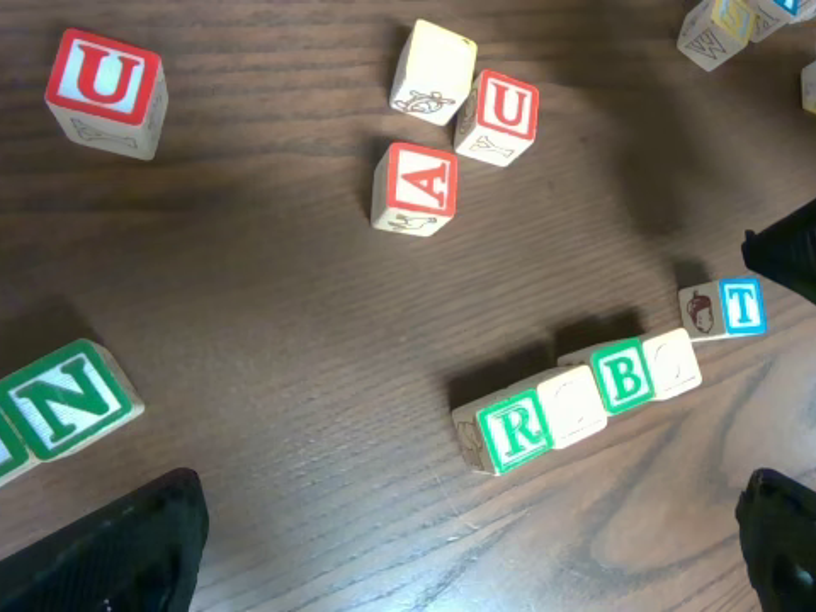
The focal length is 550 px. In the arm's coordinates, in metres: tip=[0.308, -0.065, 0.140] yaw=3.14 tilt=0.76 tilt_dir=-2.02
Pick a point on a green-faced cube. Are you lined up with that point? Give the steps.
Green-faced cube: at (68, 398)
Where the gripper would land if lowered vertically: (326, 457)
Gap right in the picture ≈ -0.086 m
Gap up in the picture ≈ 0.020 m
Picture right, in the arm's axes = (cos(yaw), sin(yaw)) = (cos(3.14), sin(3.14)) = (-1.000, 0.002)
Picture up, in the arm's axes = (-sin(yaw), cos(yaw)) = (-0.002, -1.000)
Move = gap right × picture right + gap up × picture up = -0.086 × (-1.000, 0.002) + 0.020 × (-0.002, -1.000) = (0.086, -0.020) m
Target = tip + move = (0.308, -0.065) + (0.086, -0.020) = (0.394, -0.085) m
Length of the move = √(0.086² + (-0.020)²) = 0.088 m
Lined up (within 0.02 m)? 0.088 ≥ 0.02, so no
